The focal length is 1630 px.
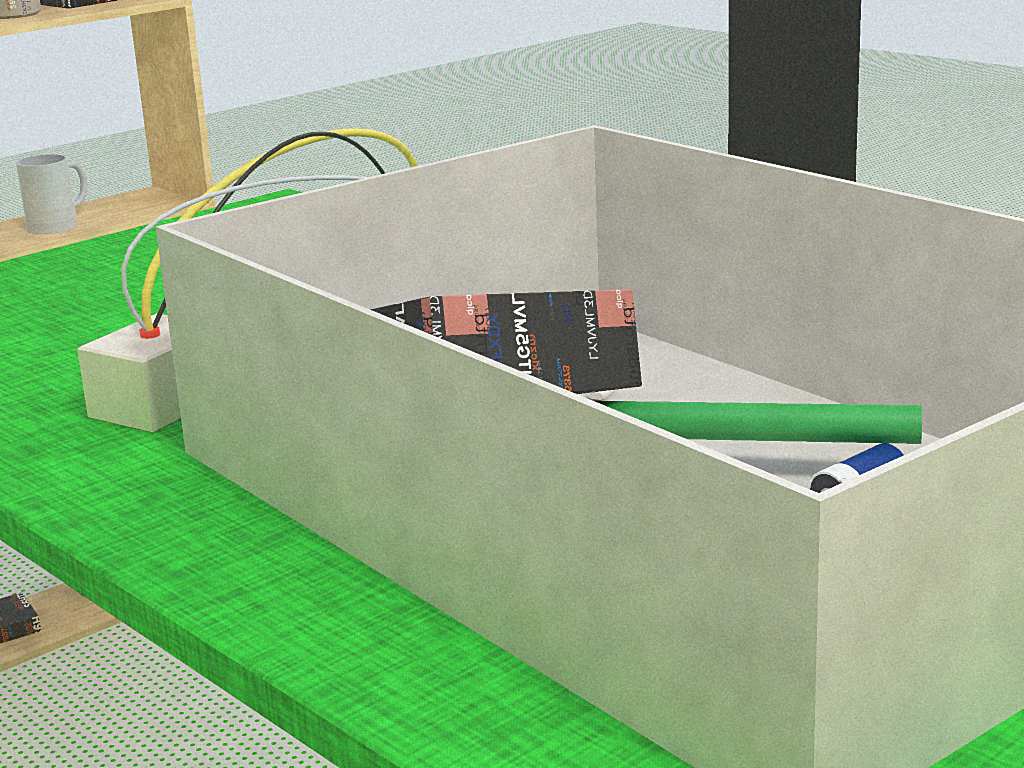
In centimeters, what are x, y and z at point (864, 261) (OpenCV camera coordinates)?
(24.8, -8.6, 114.3)

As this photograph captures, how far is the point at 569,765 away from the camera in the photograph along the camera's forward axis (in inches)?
31.43

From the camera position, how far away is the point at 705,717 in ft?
2.540

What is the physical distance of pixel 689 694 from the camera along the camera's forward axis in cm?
77.9

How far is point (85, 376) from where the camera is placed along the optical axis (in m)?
1.233

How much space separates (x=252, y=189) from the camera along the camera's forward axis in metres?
4.798

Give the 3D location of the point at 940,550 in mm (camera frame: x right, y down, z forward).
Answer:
(195, 76, 739)

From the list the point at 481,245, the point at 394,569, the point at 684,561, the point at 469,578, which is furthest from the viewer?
the point at 481,245

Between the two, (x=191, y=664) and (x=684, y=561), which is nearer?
(x=684, y=561)

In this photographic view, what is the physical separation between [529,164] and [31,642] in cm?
139.2

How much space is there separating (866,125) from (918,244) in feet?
13.889

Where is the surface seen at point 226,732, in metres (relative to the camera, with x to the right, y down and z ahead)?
(-0.376, 0.459, 2.142)

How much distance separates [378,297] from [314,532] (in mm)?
255

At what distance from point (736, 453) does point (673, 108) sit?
179.30 inches

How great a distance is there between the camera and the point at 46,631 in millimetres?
2391

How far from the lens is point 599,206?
1.357 metres

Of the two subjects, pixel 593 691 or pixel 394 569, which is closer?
pixel 593 691

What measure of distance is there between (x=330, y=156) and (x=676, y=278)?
395.0 centimetres

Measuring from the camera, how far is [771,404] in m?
1.067

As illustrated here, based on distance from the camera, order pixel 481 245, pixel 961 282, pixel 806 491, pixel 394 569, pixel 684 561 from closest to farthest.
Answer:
pixel 806 491
pixel 684 561
pixel 394 569
pixel 961 282
pixel 481 245

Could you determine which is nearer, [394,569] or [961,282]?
[394,569]

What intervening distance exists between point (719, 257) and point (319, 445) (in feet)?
1.305

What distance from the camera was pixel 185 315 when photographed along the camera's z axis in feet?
3.665
